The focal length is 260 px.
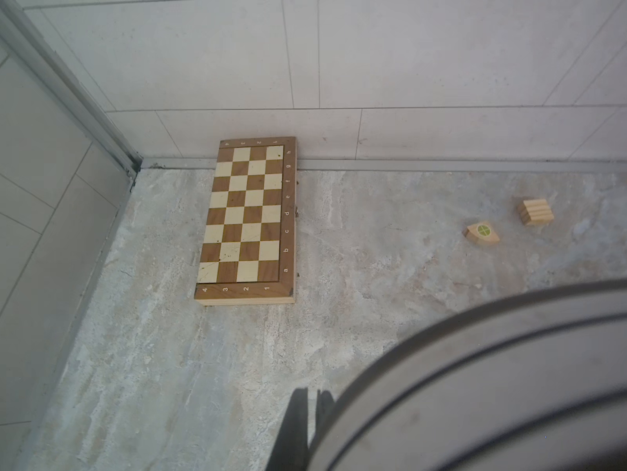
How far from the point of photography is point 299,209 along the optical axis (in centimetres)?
39.5

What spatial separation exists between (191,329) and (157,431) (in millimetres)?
105

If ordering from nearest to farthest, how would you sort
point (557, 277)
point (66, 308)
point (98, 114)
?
point (557, 277) → point (66, 308) → point (98, 114)

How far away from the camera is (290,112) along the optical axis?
1.292 ft

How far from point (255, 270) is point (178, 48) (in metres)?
0.268

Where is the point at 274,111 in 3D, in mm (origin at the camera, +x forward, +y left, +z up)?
(393, 58, 168)

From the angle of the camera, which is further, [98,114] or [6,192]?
[98,114]

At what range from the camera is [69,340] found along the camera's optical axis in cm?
35.5

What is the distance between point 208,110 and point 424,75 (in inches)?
11.77

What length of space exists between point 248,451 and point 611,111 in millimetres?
599

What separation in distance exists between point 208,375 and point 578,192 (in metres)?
0.550

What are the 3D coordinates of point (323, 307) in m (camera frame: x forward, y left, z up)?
(0.329, -0.012, -0.087)

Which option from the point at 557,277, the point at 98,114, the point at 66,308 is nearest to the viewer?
the point at 557,277

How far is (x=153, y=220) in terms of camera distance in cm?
39.9

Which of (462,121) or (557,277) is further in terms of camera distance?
(462,121)

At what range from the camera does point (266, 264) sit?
32.5 centimetres

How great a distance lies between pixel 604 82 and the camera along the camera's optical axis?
1.107ft

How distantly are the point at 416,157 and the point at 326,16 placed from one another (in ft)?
0.793

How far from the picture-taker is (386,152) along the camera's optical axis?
445mm

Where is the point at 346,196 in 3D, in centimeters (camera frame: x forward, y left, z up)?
(40.2, -4.8, 5.3)

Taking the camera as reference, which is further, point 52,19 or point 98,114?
point 98,114

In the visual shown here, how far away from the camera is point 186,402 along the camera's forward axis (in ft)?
0.944

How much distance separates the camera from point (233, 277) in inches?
12.58
